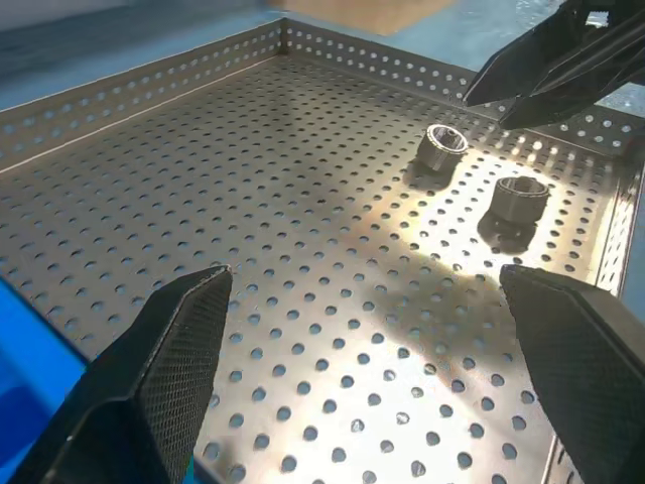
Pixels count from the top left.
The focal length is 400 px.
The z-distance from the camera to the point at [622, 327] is 0.067 metres.
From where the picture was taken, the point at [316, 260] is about 0.239 metres away.
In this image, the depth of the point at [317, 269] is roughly 0.234 metres.
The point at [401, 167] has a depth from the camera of 0.314 metres.
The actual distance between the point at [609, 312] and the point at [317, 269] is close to 0.172 metres.
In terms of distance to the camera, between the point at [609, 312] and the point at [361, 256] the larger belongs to the point at [361, 256].
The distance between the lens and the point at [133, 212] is 0.261 metres.
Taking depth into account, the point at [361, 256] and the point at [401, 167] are 0.105 metres apart.
